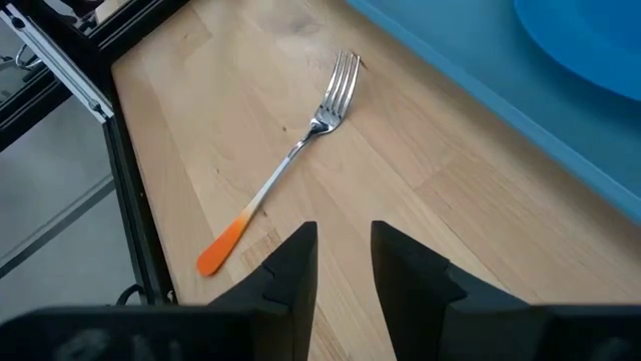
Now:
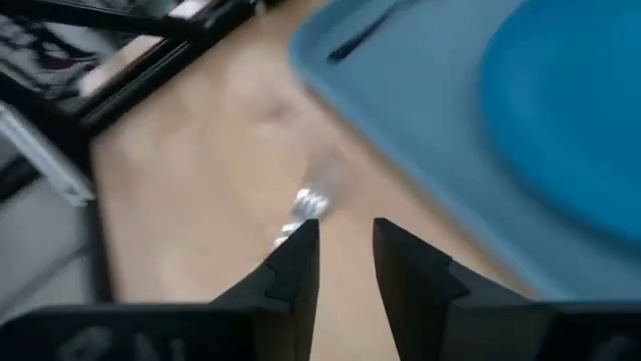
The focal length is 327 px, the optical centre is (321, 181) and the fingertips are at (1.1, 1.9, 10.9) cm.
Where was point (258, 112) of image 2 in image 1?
[279, 27]
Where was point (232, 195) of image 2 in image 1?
[254, 104]
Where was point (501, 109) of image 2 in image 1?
out of view
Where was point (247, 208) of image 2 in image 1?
[270, 114]
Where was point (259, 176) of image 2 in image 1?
[281, 86]
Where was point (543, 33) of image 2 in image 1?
out of view
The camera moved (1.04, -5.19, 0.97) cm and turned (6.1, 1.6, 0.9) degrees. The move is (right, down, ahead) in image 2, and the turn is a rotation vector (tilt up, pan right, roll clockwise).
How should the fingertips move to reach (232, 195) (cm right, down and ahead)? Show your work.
Same point in image 1: (254, 104)
Lens distortion: small
Without the rotation = (254, 104) rotated by (-6.1, -1.6, -0.9) degrees = (245, 141)
Disparity in y = 141 - 195 = -54 px
Pixels from centre = 141 - 181 = -40 px
Depth = (focal length * move down - pixels from centre * move ahead) / disparity = (327 * (-5.19) - (-40) * 0.97) / (-54) = (-1697.13 - (-38.8)) / (-54) = -1658.33 / (-54) = 30.7 cm
Right of the camera = (x - centre x) * depth / focal length = (232 - 321) * 30.7 / 327 = -8.4 cm
Down from the camera = (y - centre y) * depth / focal length = (195 - 181) * 30.7 / 327 = 1.3 cm
Offset = (right, down, depth) - fingertips = (-8.4, 1.3, 30.7) - (1.1, 1.9, 10.9) = (-9.5, -0.6, 19.8) cm
Between the fingers? no
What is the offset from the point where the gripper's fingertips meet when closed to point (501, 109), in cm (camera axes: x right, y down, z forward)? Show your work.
Same point in image 1: out of view, so can't triangulate
Estimated depth ≈ 22.6 cm
Right of the camera = (x - centre x) * depth / focal length = (501 - 321) * 22.6 / 327 = 12.4 cm
Down from the camera = (y - centre y) * depth / focal length = (109 - 181) * 22.6 / 327 = -5.0 cm
Offset = (right, down, depth) - fingertips = (12.4, -5.0, 22.6) - (1.1, 1.9, 10.9) = (11.3, -6.9, 11.7) cm
Between the fingers? no
